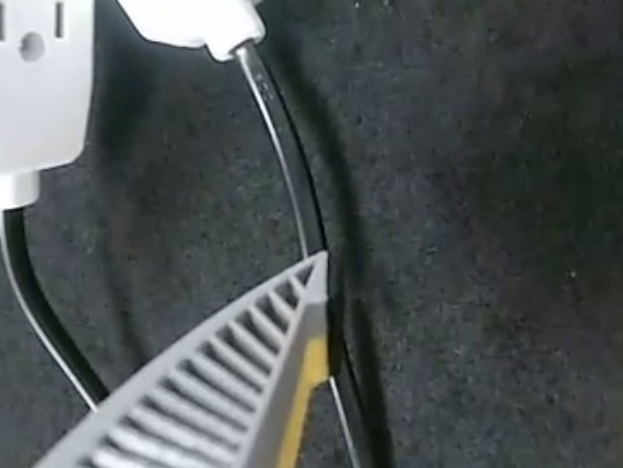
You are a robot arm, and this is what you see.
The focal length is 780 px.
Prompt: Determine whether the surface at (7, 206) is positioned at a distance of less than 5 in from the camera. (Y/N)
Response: N.

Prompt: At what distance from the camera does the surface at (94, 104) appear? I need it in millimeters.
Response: About 172 mm.

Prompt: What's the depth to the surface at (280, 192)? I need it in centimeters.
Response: About 15.9 cm.

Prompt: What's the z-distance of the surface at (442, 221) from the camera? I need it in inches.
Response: About 5.8 in.

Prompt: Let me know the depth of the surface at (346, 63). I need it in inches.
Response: About 5.9 in.

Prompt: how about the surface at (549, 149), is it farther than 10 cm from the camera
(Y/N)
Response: Y.

